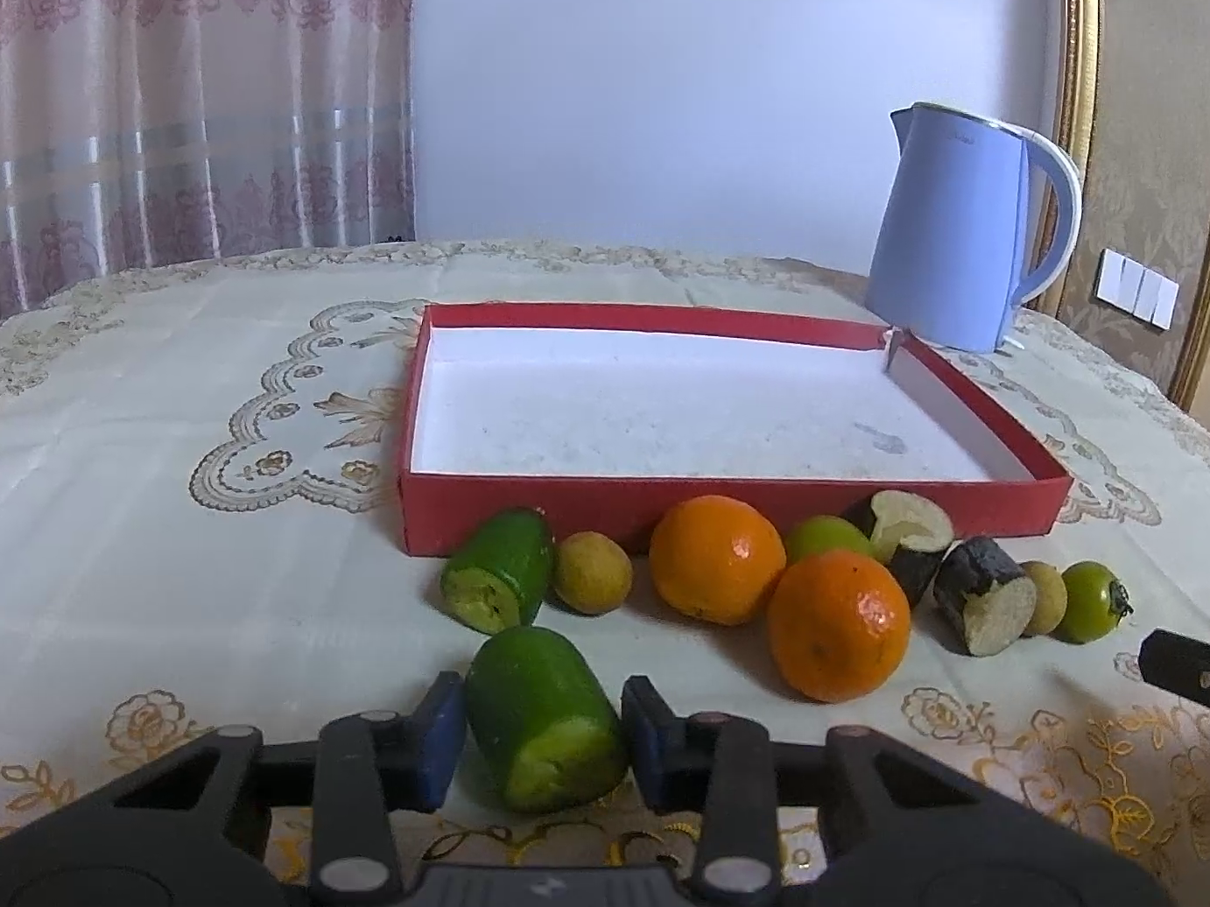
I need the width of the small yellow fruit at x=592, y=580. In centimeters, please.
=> 2.5
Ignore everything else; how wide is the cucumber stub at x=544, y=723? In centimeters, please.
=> 2.9
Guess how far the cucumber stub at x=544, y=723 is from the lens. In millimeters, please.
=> 126
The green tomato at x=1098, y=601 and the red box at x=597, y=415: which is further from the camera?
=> red box
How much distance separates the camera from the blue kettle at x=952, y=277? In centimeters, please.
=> 47.7
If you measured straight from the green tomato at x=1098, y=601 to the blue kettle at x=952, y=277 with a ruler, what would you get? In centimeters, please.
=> 41.7
